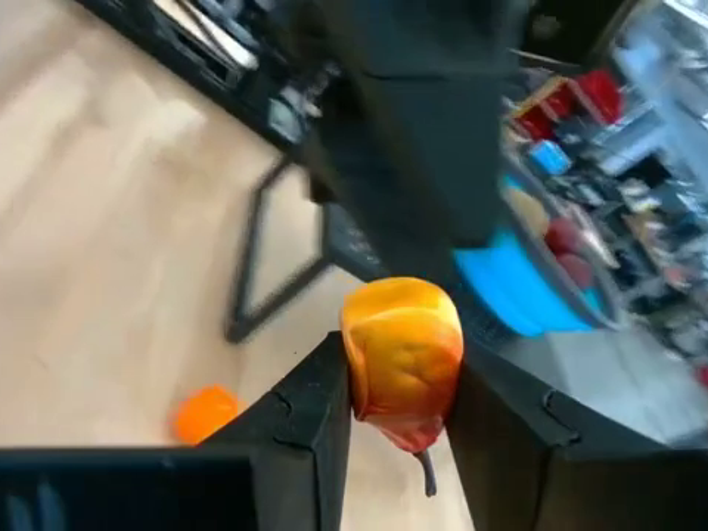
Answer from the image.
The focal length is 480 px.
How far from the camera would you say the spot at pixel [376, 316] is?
approximately 9.0 cm
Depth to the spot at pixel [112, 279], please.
approximately 33.7 cm
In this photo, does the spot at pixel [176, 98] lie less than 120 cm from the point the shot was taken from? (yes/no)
yes
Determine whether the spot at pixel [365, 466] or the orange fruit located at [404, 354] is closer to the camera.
the orange fruit located at [404, 354]
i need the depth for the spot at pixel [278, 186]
approximately 56.2 cm
